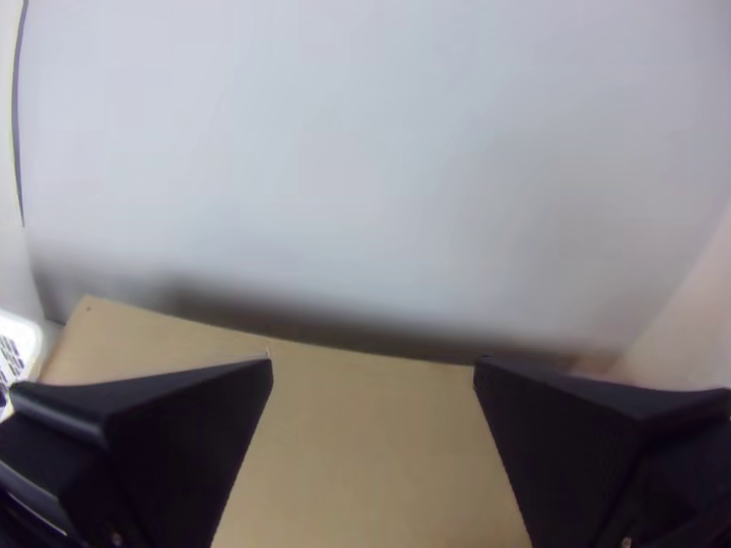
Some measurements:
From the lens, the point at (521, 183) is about 58.6 centimeters away.
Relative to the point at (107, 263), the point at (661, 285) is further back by 14.2 centimeters.
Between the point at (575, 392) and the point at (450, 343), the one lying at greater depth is the point at (450, 343).
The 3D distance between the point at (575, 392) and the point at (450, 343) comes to 79.3 centimeters.
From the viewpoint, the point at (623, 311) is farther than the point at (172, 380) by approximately 75.7 centimeters.
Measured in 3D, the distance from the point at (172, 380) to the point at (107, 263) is 79.3 centimeters.
